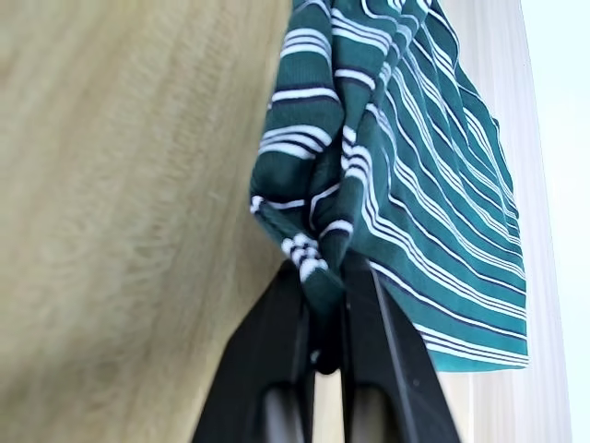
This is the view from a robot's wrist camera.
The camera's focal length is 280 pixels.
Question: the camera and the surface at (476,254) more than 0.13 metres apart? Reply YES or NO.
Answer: YES

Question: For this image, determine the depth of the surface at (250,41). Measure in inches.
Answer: Somewhere near 4.6 inches.

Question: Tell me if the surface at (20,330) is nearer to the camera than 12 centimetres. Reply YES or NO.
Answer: YES

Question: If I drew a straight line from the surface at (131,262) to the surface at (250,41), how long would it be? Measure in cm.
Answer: They're about 9.9 centimetres apart.

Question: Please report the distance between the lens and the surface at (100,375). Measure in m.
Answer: Approximately 0.079 metres.

